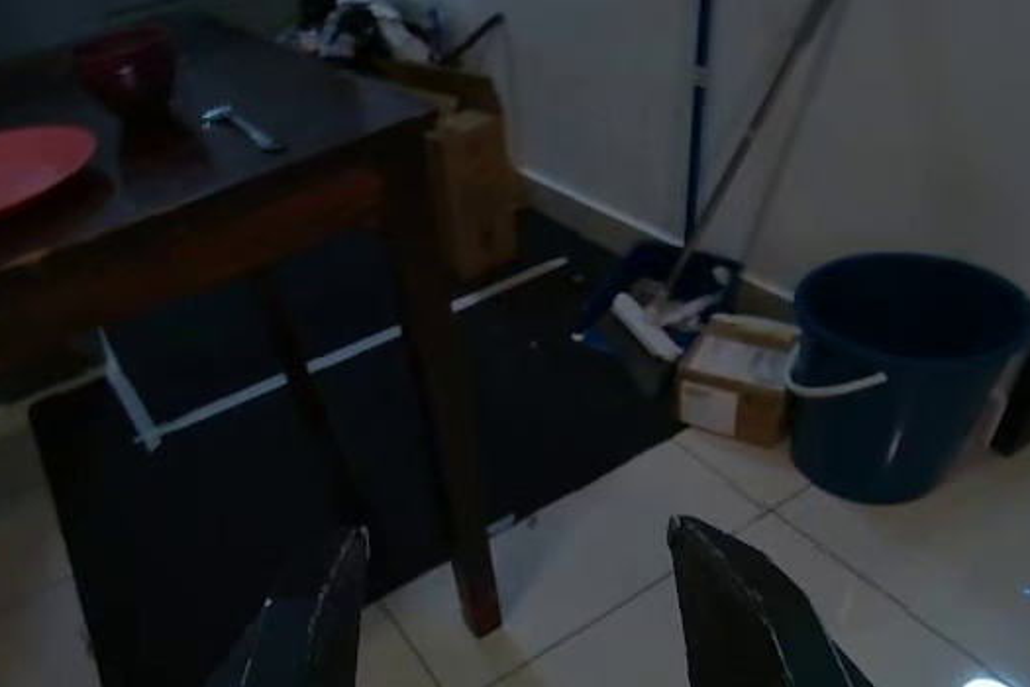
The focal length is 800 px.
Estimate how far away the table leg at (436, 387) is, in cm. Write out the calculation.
Real span: about 5.2 cm
Endpoints: (418, 390), (468, 382)
Span in pixels = sqrt((468 - 418)^2 + (390 - 382)^2) = 51 px
Depth = focal length * real span / span in pixels = 800 * 5.2 / 51 = 81.6 cm
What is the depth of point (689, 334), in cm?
143.2
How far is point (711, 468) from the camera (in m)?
1.22
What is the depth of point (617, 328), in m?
1.45
